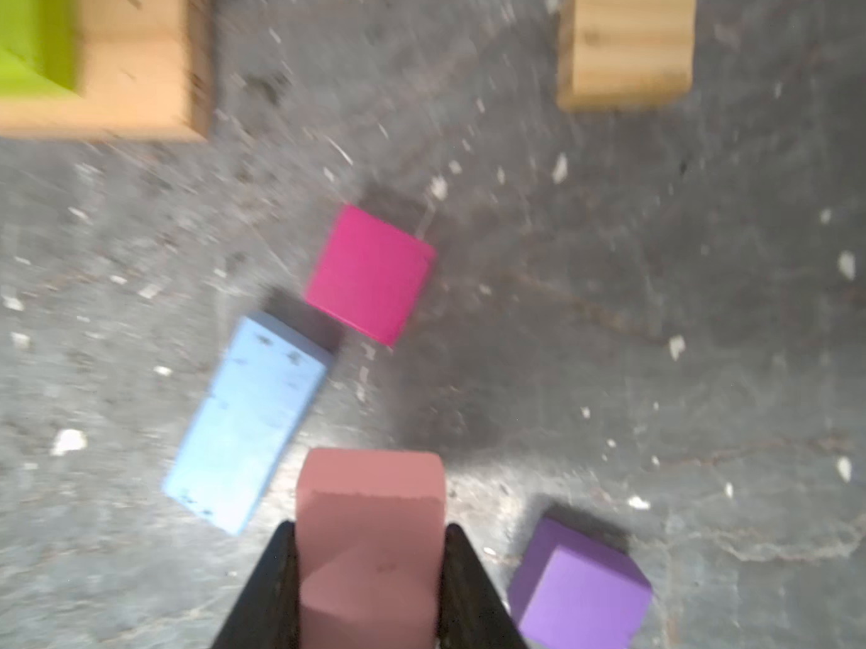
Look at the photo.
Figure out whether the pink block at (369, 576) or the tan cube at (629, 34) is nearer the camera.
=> the pink block
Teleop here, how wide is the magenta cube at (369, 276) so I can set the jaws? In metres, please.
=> about 0.03 metres
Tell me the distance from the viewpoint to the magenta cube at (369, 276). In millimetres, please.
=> about 121 millimetres
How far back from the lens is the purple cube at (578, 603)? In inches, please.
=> about 5 inches
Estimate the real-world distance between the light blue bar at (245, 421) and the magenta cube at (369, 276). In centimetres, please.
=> about 6 centimetres
